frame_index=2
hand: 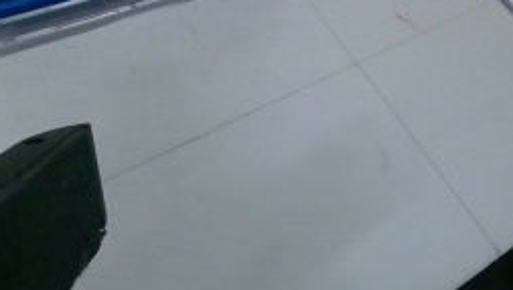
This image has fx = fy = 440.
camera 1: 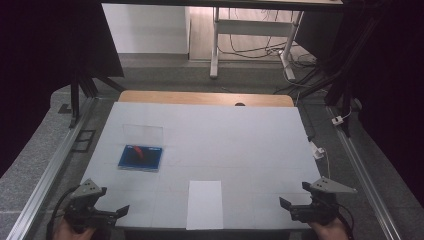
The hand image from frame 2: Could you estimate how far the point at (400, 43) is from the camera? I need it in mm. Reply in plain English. Maybe 221 millimetres.
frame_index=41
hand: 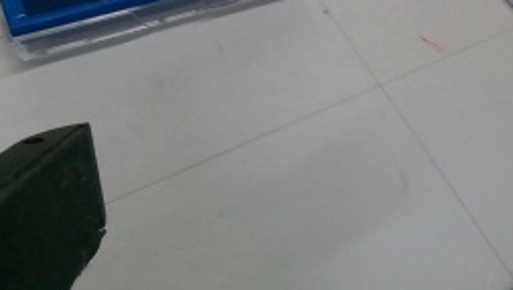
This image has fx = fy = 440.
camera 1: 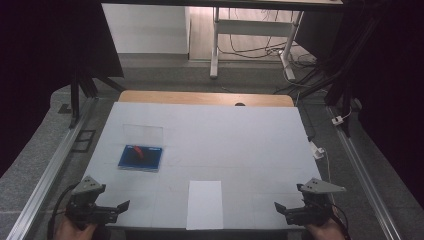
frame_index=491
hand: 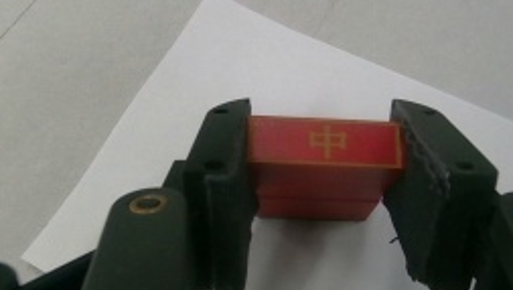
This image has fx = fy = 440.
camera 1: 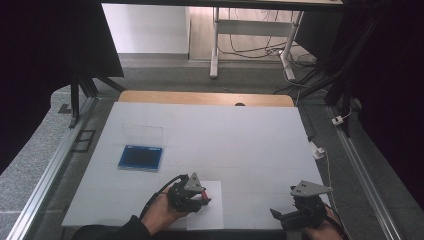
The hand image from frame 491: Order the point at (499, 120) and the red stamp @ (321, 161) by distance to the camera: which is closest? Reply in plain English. The red stamp @ (321, 161) is in front.
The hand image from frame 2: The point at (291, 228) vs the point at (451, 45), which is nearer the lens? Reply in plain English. The point at (291, 228), I think.
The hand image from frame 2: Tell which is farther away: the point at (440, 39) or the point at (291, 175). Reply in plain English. I'd go with the point at (440, 39).
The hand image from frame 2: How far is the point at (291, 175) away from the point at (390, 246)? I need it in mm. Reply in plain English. About 50 millimetres, straight-line.
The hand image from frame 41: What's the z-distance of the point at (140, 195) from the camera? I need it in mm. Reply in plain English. I'd estimate 178 millimetres.
